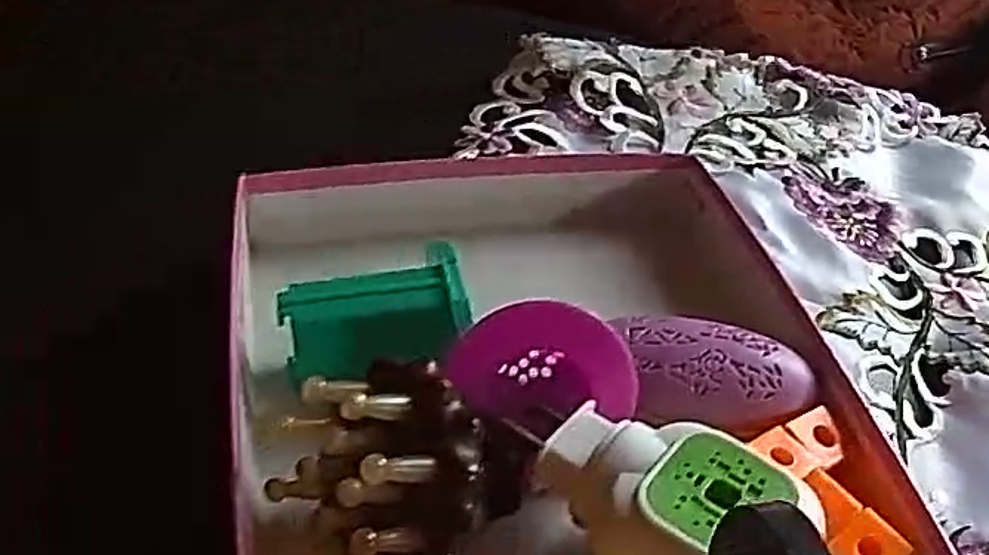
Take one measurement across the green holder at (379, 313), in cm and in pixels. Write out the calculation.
True size: about 5.6 cm
Opposite edges: (290, 340), (467, 292)
Apparent size = sqrt((467 - 290)^2 + (340 - 292)^2) = 183 px
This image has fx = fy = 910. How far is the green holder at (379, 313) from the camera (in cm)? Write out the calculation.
Depth = focal length * true size / apparent size = 910 * 5.6 / 183 = 27.8 cm
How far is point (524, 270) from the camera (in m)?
0.35
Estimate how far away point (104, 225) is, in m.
0.34
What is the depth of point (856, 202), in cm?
43.0
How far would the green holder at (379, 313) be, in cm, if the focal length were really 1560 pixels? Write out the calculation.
Depth = focal length * true size / apparent size = 1560 * 5.6 / 183 = 47.7 cm
